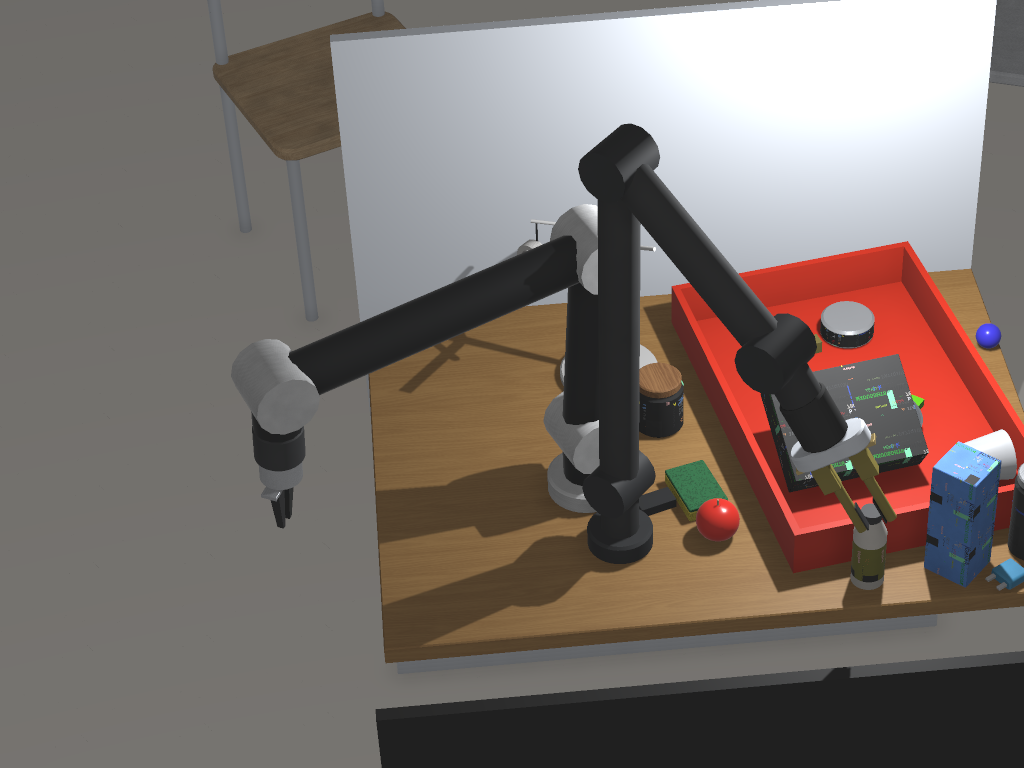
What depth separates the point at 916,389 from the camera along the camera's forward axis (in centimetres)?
383.4

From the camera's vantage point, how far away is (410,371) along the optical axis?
3.926m

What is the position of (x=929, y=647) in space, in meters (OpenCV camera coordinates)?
(0.782, 0.494, 4.625)

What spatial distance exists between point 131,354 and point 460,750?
2359 mm

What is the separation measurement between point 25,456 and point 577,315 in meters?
2.037

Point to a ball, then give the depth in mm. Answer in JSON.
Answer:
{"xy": [988, 335], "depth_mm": 3880}

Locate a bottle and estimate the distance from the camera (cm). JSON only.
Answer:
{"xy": [869, 551], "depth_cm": 346.2}

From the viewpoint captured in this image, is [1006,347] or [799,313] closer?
[799,313]

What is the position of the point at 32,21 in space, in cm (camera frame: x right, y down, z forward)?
(-125.7, -95.1, 647.2)

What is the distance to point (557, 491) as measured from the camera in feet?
11.981

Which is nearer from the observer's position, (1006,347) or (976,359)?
(976,359)

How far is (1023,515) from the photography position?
137.15 inches

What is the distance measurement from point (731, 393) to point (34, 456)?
1946 mm

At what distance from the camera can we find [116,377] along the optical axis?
210.12 inches

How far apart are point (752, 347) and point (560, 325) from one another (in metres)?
0.939

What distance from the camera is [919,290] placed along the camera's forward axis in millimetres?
3962

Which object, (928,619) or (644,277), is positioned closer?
(644,277)

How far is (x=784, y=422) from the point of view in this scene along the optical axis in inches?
143.15

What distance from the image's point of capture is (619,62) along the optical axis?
380.0 centimetres
